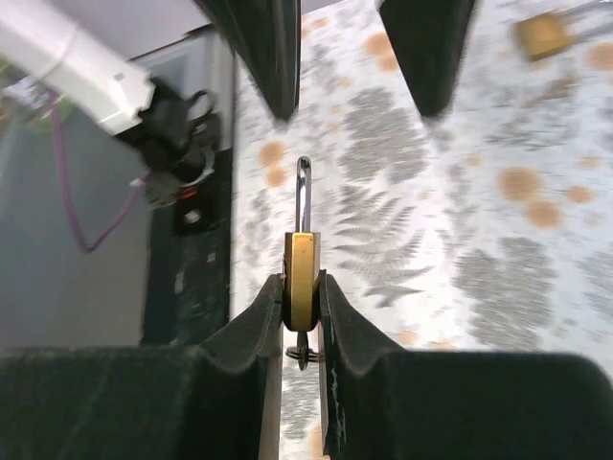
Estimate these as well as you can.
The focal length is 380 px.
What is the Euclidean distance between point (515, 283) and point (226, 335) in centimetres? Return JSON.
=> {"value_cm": 34.9}
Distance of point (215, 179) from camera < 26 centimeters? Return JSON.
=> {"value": false}
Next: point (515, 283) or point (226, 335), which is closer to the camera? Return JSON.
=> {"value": "point (226, 335)"}
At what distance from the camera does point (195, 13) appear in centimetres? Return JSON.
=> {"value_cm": 65.1}
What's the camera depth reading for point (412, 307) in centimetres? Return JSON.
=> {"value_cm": 38.1}
